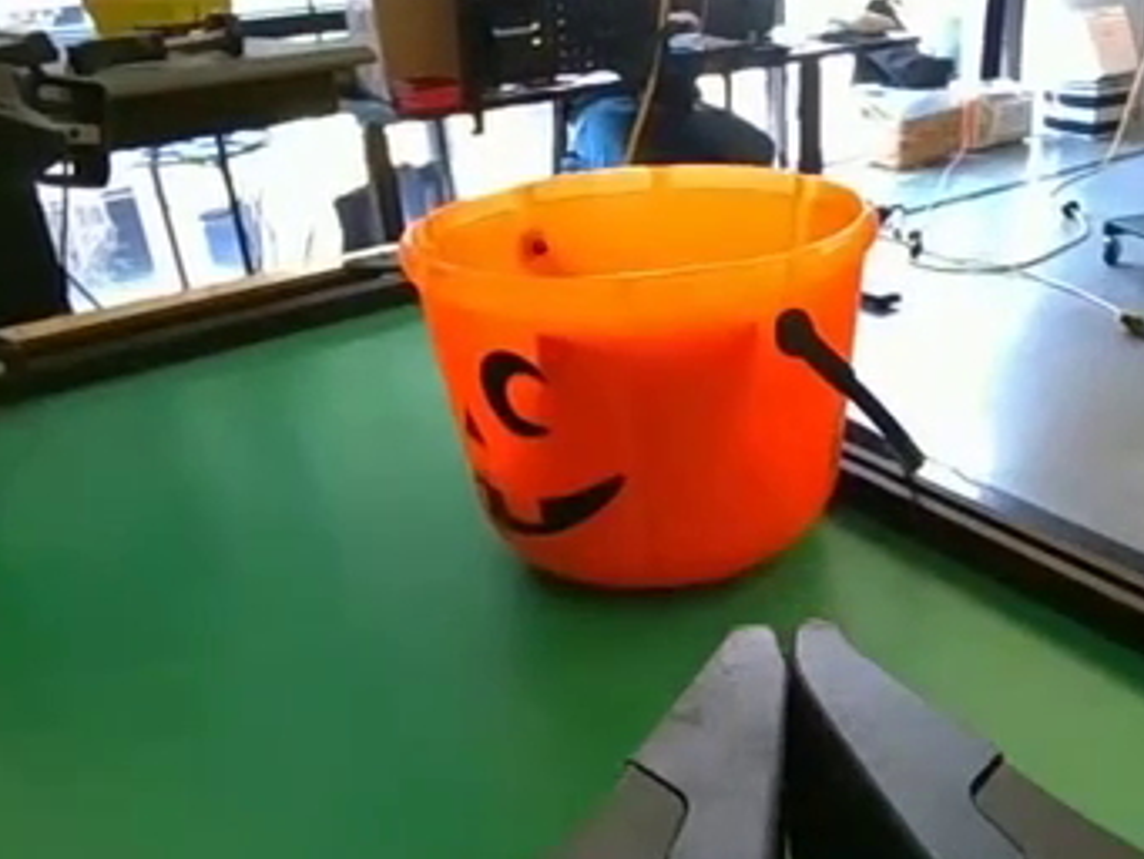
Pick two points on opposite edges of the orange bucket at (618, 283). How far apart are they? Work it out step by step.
True size ≈ 13.5 cm
Edges: (444, 377), (820, 377)
Size in pixels = 820 - 444 = 376 px
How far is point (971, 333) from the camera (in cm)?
316.8
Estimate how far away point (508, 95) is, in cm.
248.8
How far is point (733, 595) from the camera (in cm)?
42.6
